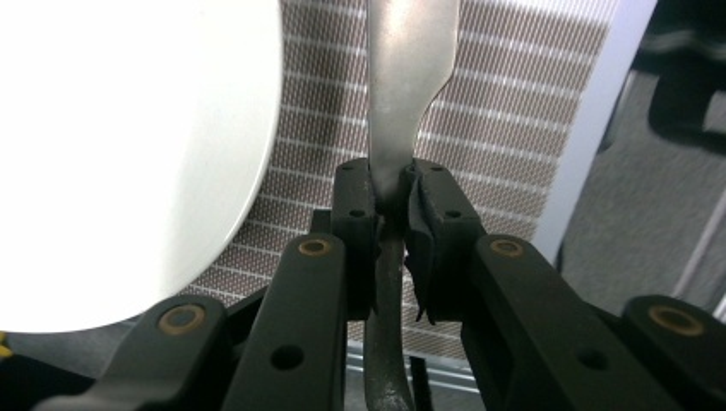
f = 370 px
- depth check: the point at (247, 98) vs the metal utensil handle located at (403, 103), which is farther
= point at (247, 98)
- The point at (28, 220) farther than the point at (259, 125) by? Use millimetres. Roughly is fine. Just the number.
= 33
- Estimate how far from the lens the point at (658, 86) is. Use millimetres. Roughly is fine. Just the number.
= 136
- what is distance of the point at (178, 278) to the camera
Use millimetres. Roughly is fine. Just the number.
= 139
